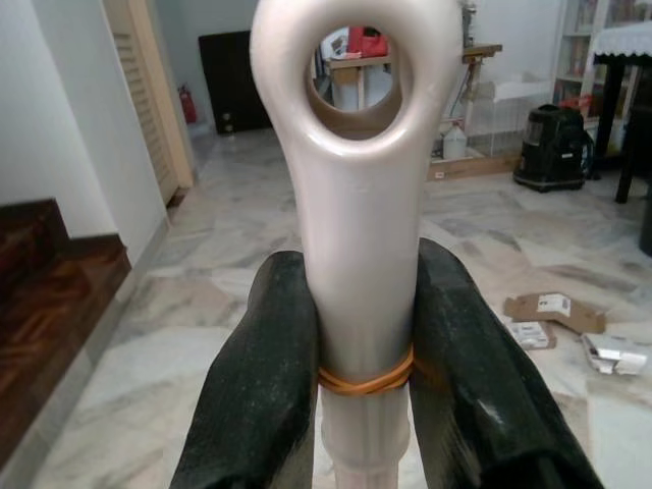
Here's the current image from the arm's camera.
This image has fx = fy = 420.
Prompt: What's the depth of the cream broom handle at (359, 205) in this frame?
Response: 0.064 metres

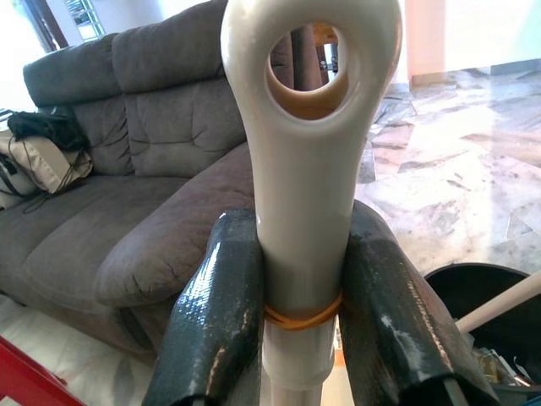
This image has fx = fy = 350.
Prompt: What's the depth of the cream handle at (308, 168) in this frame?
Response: 0.062 metres

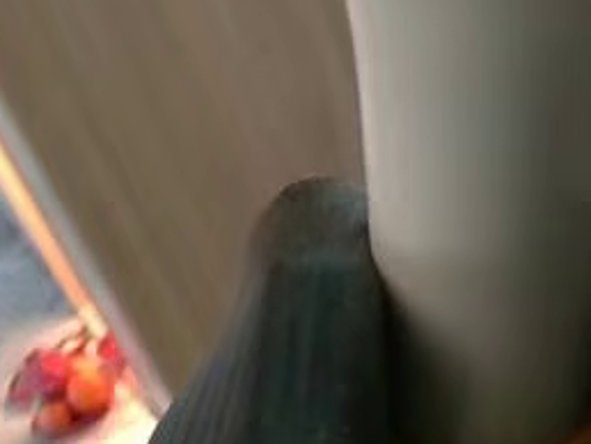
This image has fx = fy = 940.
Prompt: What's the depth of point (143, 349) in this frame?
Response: 1.142 metres

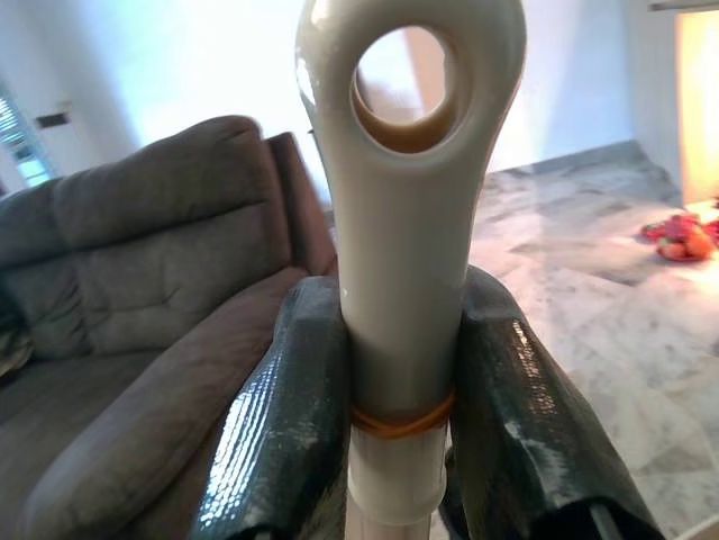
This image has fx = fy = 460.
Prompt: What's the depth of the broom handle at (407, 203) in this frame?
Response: 0.061 metres

